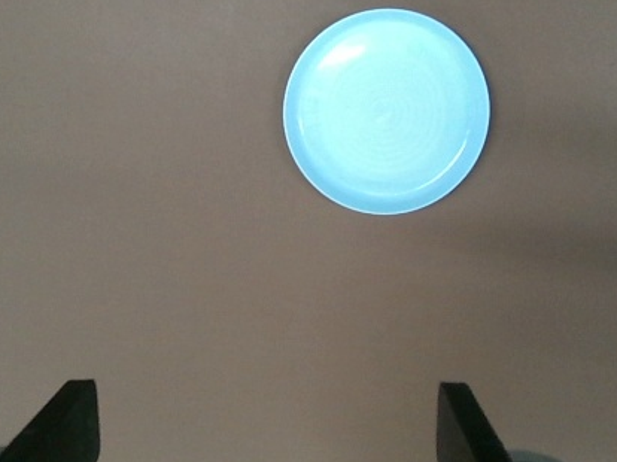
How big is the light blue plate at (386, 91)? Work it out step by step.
Actual size ≈ 18.6 cm
Opposite edges: (283, 111), (489, 111)
Size in pixels = 489 − 283 = 206 px
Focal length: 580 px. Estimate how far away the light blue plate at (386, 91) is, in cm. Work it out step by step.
Distance = focal length × actual size / size in pixels = 580 × 18.6 / 206 = 52.4 cm
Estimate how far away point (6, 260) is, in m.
0.649
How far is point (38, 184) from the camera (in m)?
0.622
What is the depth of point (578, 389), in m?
0.562
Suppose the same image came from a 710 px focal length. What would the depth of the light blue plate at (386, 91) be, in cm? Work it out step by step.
Distance = focal length × actual size / size in pixels = 710 × 18.6 / 206 = 64.1 cm
